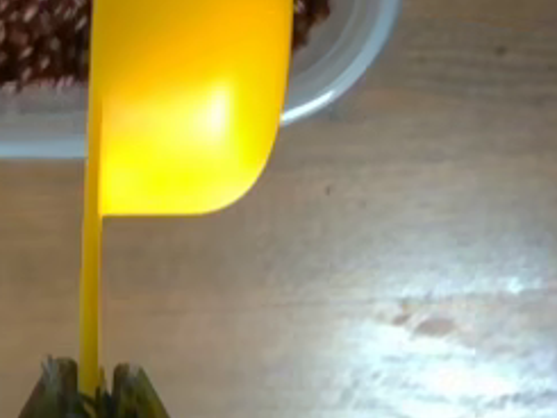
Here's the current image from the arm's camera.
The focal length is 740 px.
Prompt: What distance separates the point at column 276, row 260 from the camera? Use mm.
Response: 304

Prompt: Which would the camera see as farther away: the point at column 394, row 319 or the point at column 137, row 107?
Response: point at column 394, row 319

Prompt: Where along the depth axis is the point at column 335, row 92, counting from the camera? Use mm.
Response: 211

